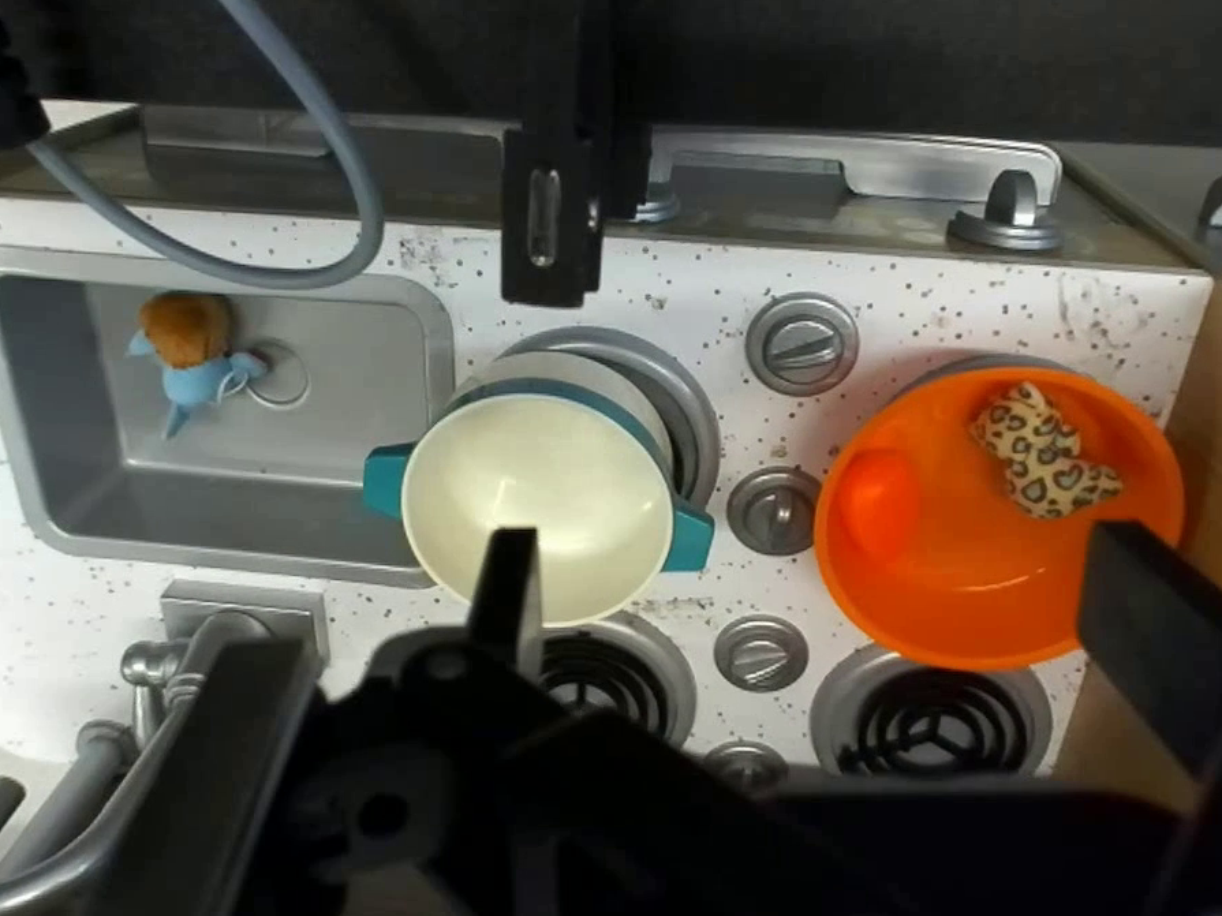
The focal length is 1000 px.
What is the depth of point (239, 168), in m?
0.534
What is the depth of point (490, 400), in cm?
43.7
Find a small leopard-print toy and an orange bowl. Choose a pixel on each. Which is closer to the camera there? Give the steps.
Small leopard-print toy: pixel (1020, 430), depth ≈ 44.9 cm
Orange bowl: pixel (953, 574), depth ≈ 51.7 cm
Compare the depths: 44.9 < 51.7
Closer to the camera: small leopard-print toy
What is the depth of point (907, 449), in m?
0.496
